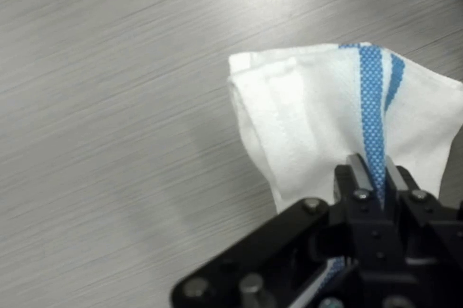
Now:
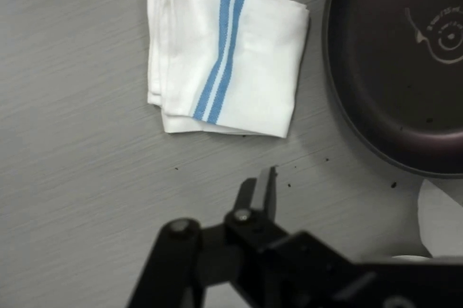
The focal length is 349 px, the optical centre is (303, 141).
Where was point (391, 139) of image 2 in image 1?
out of view
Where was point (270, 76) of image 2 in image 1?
hidden
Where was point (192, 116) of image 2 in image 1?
hidden
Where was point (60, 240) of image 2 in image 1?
out of view
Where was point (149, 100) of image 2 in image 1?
hidden
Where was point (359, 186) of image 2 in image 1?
out of view
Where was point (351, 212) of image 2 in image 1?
out of view
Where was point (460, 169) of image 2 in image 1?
out of view
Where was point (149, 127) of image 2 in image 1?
hidden
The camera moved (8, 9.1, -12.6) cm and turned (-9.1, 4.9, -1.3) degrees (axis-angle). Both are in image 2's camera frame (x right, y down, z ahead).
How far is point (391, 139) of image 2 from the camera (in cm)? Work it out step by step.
In image 1: out of view, so can't triangulate
Estimated depth ~ 39.6 cm
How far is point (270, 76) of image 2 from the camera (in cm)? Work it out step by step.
In image 1: hidden, so can't triangulate
Estimated depth ~ 37.4 cm
